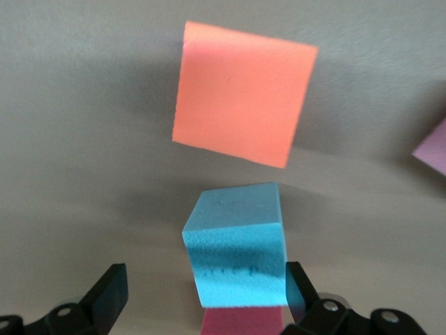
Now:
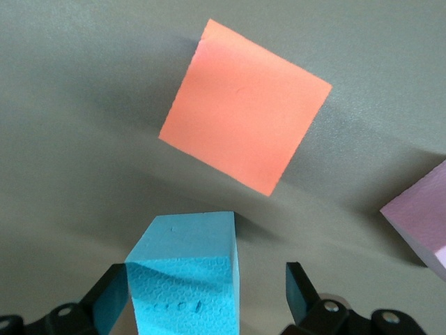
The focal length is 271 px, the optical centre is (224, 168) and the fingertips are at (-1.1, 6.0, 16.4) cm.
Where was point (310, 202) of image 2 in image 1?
[337, 162]
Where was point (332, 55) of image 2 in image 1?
[323, 11]
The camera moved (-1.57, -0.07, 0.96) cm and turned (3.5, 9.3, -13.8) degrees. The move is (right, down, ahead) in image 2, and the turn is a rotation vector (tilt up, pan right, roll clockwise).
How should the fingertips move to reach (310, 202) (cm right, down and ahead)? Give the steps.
In image 1: (337, 162)
Lens distortion: small
With the camera's turn undone = (337, 162) rotated by (-3.5, -9.3, 13.8) degrees = (285, 199)
Disparity in x = 285 - 310 = -25 px
Pixels from centre = 285 - 224 = 61 px
Depth = (focal length * move right - pixels from centre * move ahead) / disparity = (271 * (-1.57) - 61 * 0.96) / (-25) = (-425.47 - 58.56) / (-25) = -484.03 / (-25) = 19.4 cm
Right of the camera = (x - centre x) * depth / focal length = (310 - 224) * 19.4 / 271 = 6.2 cm
Down from the camera = (y - centre y) * depth / focal length = (202 - 168) * 19.4 / 271 = 2.4 cm
From the fingertips = (right, down, depth) - fingertips = (6.2, 2.4, 19.4) - (-1.1, 6.0, 16.4) = (7.3, -3.6, 3.0) cm
Would the fingertips close on that exact spot? no
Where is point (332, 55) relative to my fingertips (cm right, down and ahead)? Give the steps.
In image 1: (323, 11)
Lens distortion: small
With the camera's turn undone = (323, 11) rotated by (-3.5, -9.3, 13.8) degrees = (303, 60)
Disparity in x = 303 - 332 = -29 px
Pixels from centre = 303 - 224 = 79 px
Depth = (focal length * move right - pixels from centre * move ahead) / disparity = (271 * (-1.57) - 79 * 0.96) / (-29) = (-425.47 - 75.84) / (-29) = -501.31 / (-29) = 17.3 cm
Right of the camera = (x - centre x) * depth / focal length = (332 - 224) * 17.3 / 271 = 6.9 cm
Down from the camera = (y - centre y) * depth / focal length = (55 - 168) * 17.3 / 271 = -7.2 cm
From the fingertips = (right, down, depth) - fingertips = (6.9, -7.2, 17.3) - (-1.1, 6.0, 16.4) = (8.0, -13.2, 0.9) cm
Would the fingertips close on that exact spot? no
